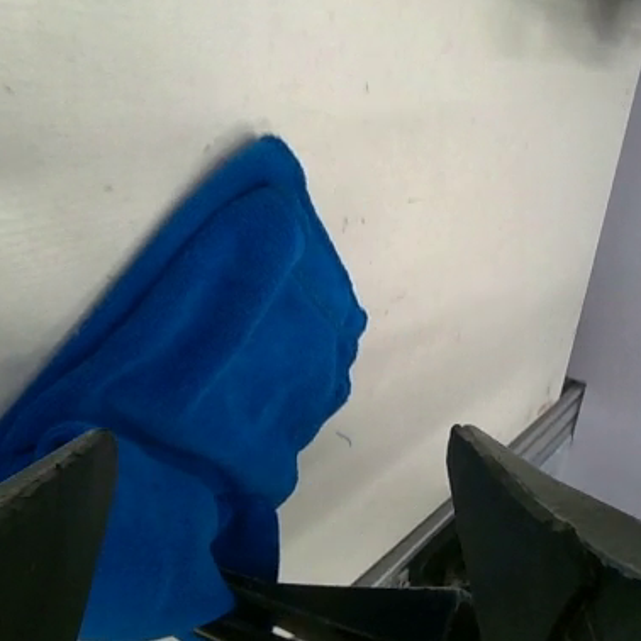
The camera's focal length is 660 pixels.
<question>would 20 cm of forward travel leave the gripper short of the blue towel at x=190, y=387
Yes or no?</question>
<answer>No.</answer>
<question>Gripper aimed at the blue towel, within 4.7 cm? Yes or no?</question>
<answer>No.</answer>
